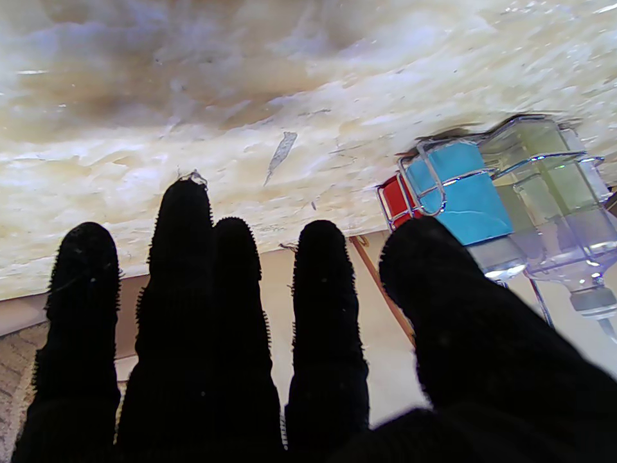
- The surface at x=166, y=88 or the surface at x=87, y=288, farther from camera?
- Farther: the surface at x=166, y=88
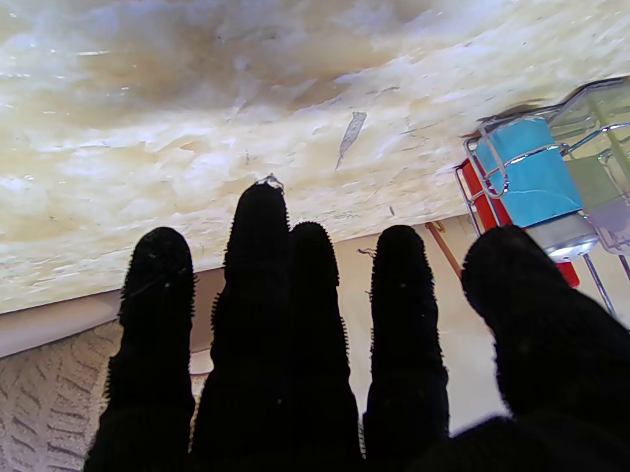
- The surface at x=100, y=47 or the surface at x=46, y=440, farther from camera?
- Farther: the surface at x=46, y=440
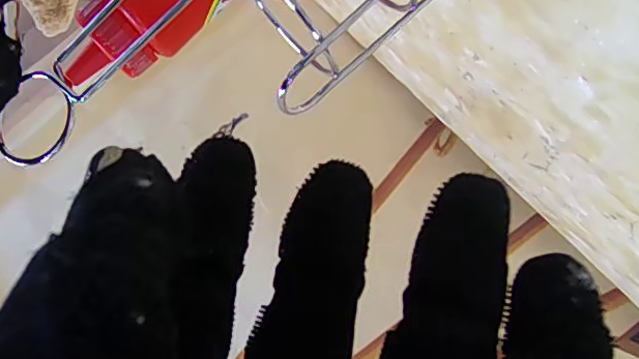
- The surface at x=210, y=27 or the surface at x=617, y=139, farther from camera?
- Farther: the surface at x=210, y=27
